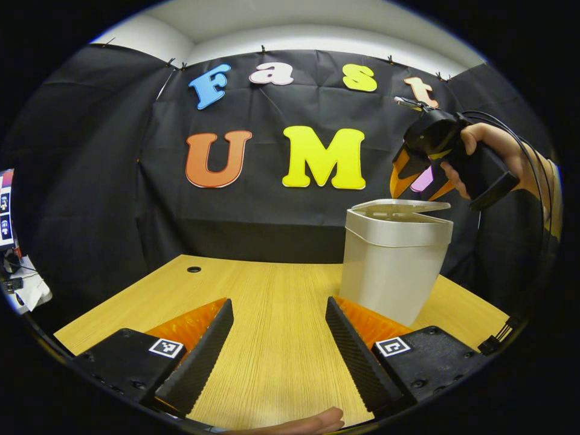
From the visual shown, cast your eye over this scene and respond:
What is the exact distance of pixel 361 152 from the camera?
718 millimetres

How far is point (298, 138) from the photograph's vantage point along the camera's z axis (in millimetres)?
731

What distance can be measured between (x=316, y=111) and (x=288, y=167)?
12.83 inches

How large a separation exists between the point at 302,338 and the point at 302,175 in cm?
62.8

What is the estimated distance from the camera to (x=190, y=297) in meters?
0.42

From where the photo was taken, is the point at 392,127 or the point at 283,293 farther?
the point at 392,127

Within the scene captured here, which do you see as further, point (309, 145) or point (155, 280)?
point (309, 145)

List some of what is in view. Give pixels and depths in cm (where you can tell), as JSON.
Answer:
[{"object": "bin", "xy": [391, 263], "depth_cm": 27.3}, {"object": "lid", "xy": [399, 206]}, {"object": "bare tabletop", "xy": [272, 290], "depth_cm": 51.4}]

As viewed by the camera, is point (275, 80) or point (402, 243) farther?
point (275, 80)

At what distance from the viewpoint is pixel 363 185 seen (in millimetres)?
726

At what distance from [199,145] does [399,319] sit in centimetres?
92.8

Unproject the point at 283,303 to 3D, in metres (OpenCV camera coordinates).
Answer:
(-0.014, 0.245, 0.441)

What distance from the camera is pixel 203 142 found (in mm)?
700

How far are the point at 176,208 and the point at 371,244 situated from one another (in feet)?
2.38

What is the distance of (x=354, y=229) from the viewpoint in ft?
1.16

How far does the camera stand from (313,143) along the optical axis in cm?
73.0

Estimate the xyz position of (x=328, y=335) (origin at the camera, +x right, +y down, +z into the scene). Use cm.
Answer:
(8.1, 26.6, 31.6)

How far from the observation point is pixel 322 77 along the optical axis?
2.301ft
